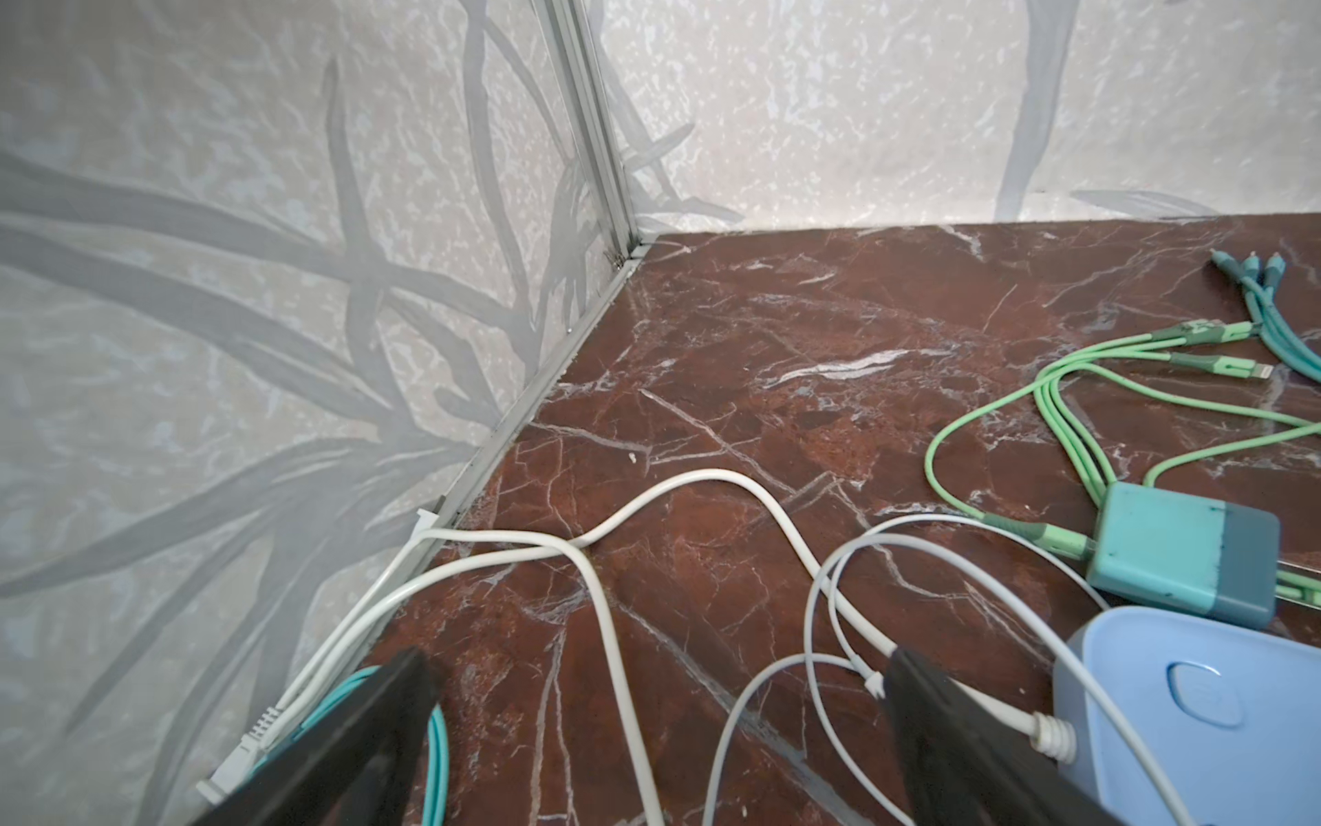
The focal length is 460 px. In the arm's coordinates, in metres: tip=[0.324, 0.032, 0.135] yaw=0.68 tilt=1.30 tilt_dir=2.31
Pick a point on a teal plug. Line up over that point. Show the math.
Teal plug: at (1187, 565)
Going straight down, the gripper lands at: (726, 808)
Error right in the picture: about 0.184 m
Error up in the picture: about 0.054 m
Picture right, in the arm's axes = (cos(yaw), sin(yaw)) = (cos(0.68), sin(0.68)) = (0.778, 0.629)
Picture up, in the arm's axes = (-sin(yaw), cos(yaw)) = (-0.629, 0.778)
Move = error right * picture right + error up * picture up = 0.184 * (0.778, 0.629) + 0.054 * (-0.629, 0.778) = (0.109, 0.158) m
Goal = tip + move = (0.324, 0.032) + (0.109, 0.158) = (0.433, 0.190) m
Distance to move = sqrt(0.109^2 + 0.158^2) = 0.192 m
Already lined up (within 0.02 m)? 0.192 >= 0.02, so no
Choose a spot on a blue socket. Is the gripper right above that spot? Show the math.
Blue socket: at (1201, 714)
Going straight down, the gripper lands at: (726, 808)
Error right in the picture: about 0.152 m
Error up in the picture: about 0.010 m
Picture right, in the arm's axes = (cos(yaw), sin(yaw)) = (cos(0.68), sin(0.68)) = (0.778, 0.629)
Picture up, in the arm's axes = (-sin(yaw), cos(yaw)) = (-0.629, 0.778)
Move = error right * picture right + error up * picture up = 0.152 * (0.778, 0.629) + 0.010 * (-0.629, 0.778) = (0.112, 0.103) m
Goal = tip + move = (0.324, 0.032) + (0.112, 0.103) = (0.436, 0.135) m
Distance to move = sqrt(0.112^2 + 0.103^2) = 0.152 m
Lined up (within 0.02 m)? 0.152 >= 0.02, so no
